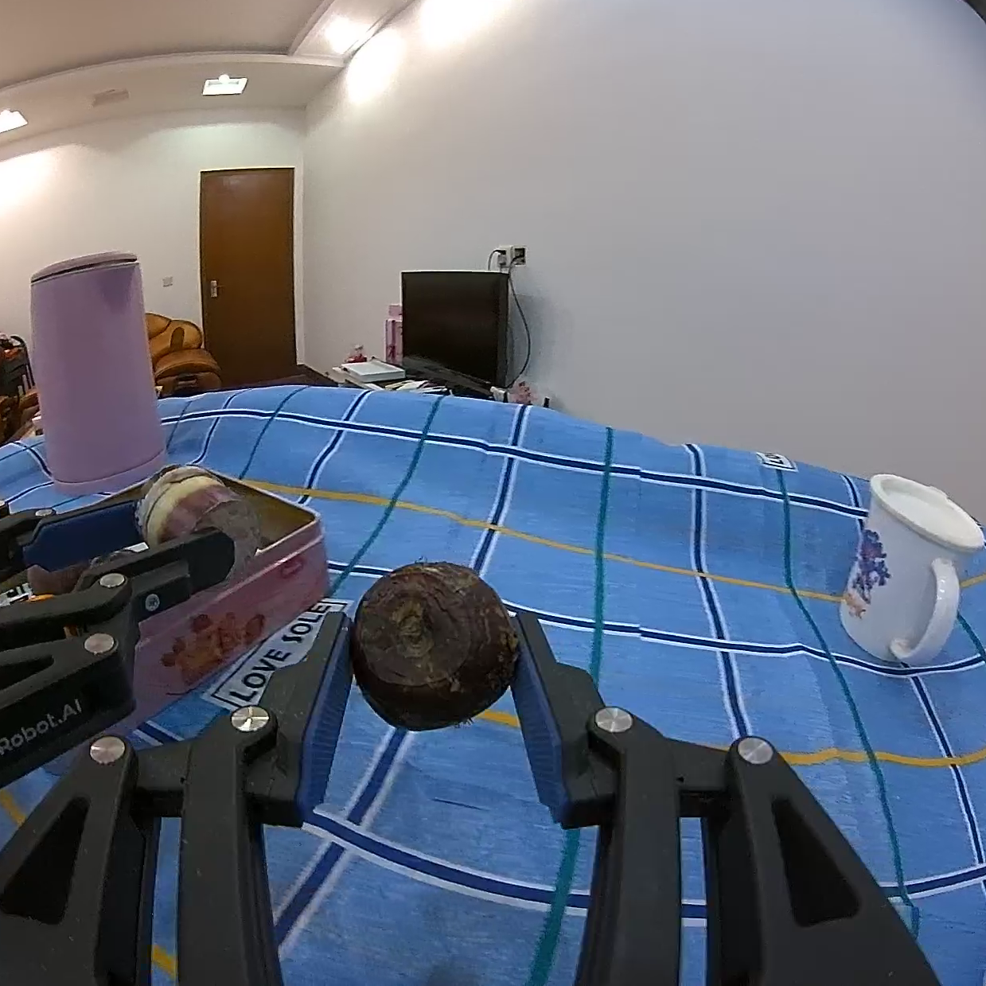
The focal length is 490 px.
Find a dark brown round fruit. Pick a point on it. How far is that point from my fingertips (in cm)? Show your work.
Where the fingertips would meet: at (431, 634), depth ≈ 12.9 cm
Dark brown round fruit: at (431, 635), depth ≈ 10.4 cm
Ahead = object depth − fingertip depth = 10.4 − 12.9 = -2.5 cm
Right of the fingertips ≈ 0.0 cm
Down from the fingertips ≈ -0.7 cm
Total distance = √(ahead² + right² + down²) = √((-2.5)² + 0.0² + (-0.7)²) = 2.6 cm
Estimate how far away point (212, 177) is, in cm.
327.3
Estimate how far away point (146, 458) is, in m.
0.435
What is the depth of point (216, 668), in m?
0.216
